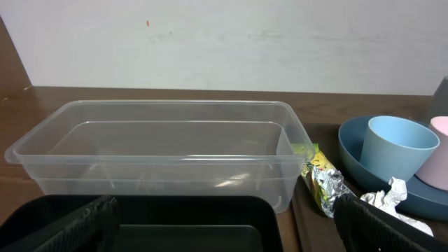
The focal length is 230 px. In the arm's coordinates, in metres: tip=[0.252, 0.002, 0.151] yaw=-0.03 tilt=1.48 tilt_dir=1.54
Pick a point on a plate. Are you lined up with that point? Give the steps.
Plate: pixel (425, 204)
Where the gripper would land, going straight down: below the image
Error right in the image ≈ 0.222 m
Error up in the image ≈ 0.103 m
Image right, in the arm's axes = (cos(yaw), sin(yaw)) = (cos(-0.03), sin(-0.03)) = (1.000, -0.030)
Image up, in the arm's axes = (-sin(yaw), cos(yaw)) = (0.030, 1.000)
Move = error right × image right + error up × image up = 0.222 × (1.000, -0.030) + 0.103 × (0.030, 1.000) = (0.225, 0.096) m
Target = tip + move = (0.252, 0.002) + (0.225, 0.096) = (0.477, 0.098) m
Distance to move = √(0.225² + 0.096²) = 0.245 m
Lined up (within 0.02 m)? 0.245 ≥ 0.02, so no
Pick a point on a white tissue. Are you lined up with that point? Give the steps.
White tissue: pixel (385, 202)
Where the gripper would land, going straight down: below the image
Error right in the image ≈ 0.173 m
Error up in the image ≈ 0.098 m
Image right, in the arm's axes = (cos(yaw), sin(yaw)) = (cos(-0.03), sin(-0.03)) = (1.000, -0.030)
Image up, in the arm's axes = (-sin(yaw), cos(yaw)) = (0.030, 1.000)
Move = error right × image right + error up × image up = 0.173 × (1.000, -0.030) + 0.098 × (0.030, 1.000) = (0.176, 0.093) m
Target = tip + move = (0.252, 0.002) + (0.176, 0.093) = (0.428, 0.095) m
Distance to move = √(0.176² + 0.093²) = 0.199 m
Lined up (within 0.02 m)? 0.199 ≥ 0.02, so no
